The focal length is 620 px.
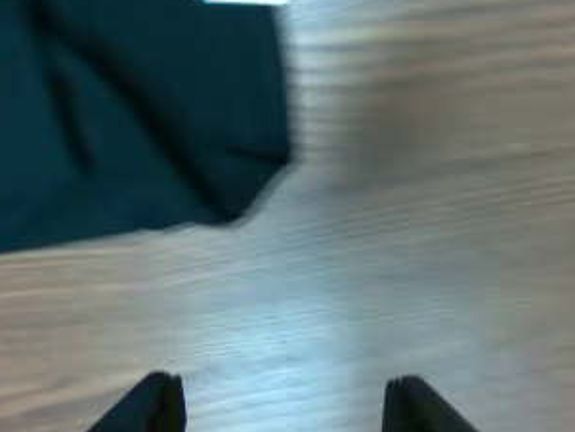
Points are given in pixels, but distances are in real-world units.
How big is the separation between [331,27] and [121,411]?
0.716 feet

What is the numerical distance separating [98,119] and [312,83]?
0.102 m

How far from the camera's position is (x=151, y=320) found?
1.066ft

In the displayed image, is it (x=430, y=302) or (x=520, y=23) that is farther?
(x=430, y=302)

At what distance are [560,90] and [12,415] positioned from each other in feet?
1.094

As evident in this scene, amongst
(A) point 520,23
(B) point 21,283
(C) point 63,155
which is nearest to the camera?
(A) point 520,23

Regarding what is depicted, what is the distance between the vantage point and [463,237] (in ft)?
0.967

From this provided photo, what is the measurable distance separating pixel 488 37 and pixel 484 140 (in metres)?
0.045

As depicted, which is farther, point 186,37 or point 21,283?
point 21,283

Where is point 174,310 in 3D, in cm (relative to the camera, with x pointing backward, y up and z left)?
(-32.2, -4.8, 5.8)

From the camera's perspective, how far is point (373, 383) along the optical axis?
0.327 m

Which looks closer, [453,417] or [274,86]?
[453,417]

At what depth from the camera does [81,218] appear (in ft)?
1.005

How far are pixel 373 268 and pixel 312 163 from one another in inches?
2.38

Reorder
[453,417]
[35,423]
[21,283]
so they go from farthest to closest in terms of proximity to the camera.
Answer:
1. [35,423]
2. [21,283]
3. [453,417]

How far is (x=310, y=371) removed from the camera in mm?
328

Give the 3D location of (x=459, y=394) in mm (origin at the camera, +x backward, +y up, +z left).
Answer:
(-325, -91, -88)

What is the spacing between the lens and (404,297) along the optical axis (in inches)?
12.14

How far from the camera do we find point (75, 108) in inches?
11.31

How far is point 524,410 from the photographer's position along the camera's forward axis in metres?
0.325

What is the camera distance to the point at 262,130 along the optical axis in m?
0.284

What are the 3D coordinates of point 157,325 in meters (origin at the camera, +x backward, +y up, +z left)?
(-0.326, -0.057, 0.068)

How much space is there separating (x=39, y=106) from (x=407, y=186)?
17.7cm
